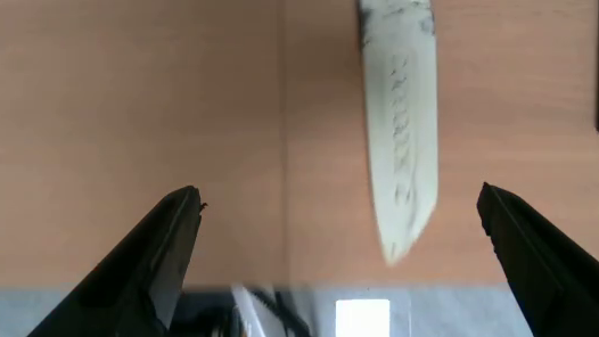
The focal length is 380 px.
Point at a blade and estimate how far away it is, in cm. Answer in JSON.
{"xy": [398, 21], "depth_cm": 23.8}
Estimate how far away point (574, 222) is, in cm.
26.1
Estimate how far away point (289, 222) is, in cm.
26.0
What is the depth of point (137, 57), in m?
0.240
